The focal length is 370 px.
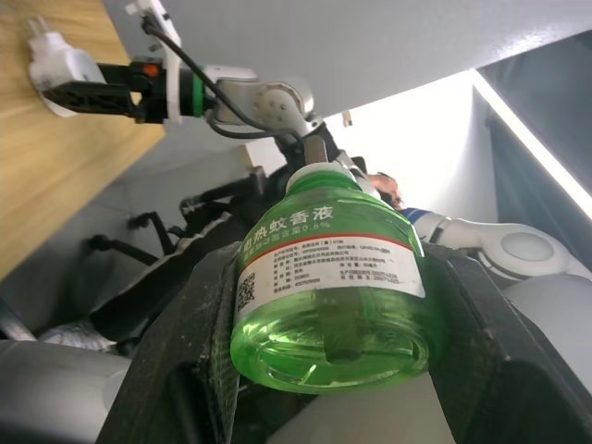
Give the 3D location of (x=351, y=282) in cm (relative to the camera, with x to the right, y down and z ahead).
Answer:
(0.9, 1.0, 6.1)

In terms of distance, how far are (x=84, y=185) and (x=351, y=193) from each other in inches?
16.11

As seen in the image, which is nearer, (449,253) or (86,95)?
(449,253)

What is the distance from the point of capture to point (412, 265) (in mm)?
69

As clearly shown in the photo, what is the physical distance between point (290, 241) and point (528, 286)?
26.7 centimetres

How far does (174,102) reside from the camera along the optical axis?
0.363 m

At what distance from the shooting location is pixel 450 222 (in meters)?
0.372

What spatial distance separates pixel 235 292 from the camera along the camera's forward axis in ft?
0.240

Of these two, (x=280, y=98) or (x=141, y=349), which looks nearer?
(x=141, y=349)

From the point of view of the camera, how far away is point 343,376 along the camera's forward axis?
0.258 feet

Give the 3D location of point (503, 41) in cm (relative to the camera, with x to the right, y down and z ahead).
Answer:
(63.2, -54.5, 109.6)

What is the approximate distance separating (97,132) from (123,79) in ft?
0.403

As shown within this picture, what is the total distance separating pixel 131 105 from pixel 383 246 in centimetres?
36.1

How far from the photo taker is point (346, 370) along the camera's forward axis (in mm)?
76

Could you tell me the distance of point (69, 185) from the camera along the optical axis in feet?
1.255

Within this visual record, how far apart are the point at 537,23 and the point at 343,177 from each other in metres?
1.310

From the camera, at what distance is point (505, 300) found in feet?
0.212

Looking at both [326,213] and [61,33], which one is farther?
[61,33]

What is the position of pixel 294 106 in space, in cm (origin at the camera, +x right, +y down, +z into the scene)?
(-0.1, -11.1, 35.6)

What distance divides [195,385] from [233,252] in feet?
0.102

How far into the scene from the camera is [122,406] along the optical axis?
5.4 cm
